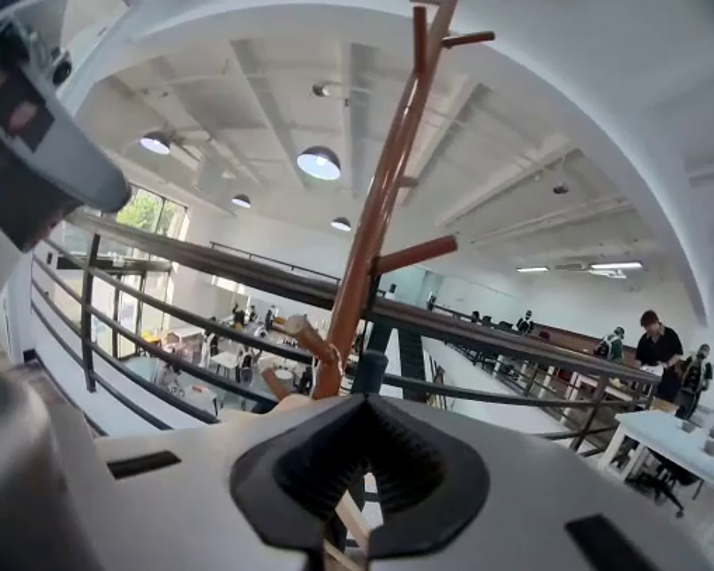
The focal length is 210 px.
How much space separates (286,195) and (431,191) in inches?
165.55

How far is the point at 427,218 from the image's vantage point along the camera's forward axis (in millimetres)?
6412

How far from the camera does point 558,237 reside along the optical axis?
4.041 metres

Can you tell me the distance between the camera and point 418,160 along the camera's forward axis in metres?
4.038

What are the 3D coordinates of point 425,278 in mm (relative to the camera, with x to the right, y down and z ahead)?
(2286, -240, 6875)

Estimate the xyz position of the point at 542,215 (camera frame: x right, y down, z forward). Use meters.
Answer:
(4.160, -1.624, 3.745)

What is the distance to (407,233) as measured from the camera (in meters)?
6.457

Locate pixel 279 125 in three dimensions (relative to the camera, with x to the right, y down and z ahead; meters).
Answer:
(-1.578, -3.225, 3.622)

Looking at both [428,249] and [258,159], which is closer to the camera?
[428,249]

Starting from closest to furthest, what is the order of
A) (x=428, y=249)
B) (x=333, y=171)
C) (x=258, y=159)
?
1. (x=428, y=249)
2. (x=333, y=171)
3. (x=258, y=159)

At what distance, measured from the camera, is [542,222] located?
3.813m

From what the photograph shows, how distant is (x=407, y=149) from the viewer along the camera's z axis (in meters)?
0.230

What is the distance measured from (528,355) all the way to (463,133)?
387.3 centimetres

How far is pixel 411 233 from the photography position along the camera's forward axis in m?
6.459

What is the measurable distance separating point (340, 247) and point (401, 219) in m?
2.119

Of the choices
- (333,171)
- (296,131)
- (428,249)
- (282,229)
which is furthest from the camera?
(282,229)

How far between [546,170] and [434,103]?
2185 mm

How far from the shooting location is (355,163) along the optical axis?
4.788 meters

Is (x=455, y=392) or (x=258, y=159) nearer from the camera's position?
(x=455, y=392)

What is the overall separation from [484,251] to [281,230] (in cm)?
666.8

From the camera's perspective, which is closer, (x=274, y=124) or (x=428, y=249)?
(x=428, y=249)

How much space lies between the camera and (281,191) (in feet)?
19.997

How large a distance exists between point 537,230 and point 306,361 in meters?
6.220
